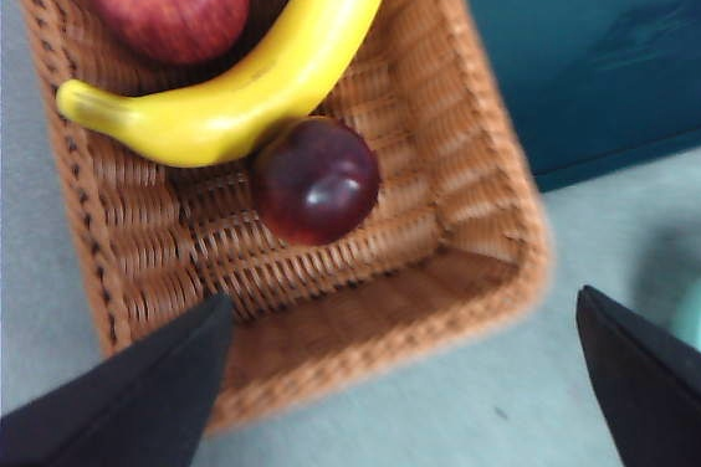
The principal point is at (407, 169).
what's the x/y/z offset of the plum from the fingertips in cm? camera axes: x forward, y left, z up [12.1, 4.0, 2.5]
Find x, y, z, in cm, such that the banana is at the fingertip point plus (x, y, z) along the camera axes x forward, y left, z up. [15.3, 6.5, 8.4]
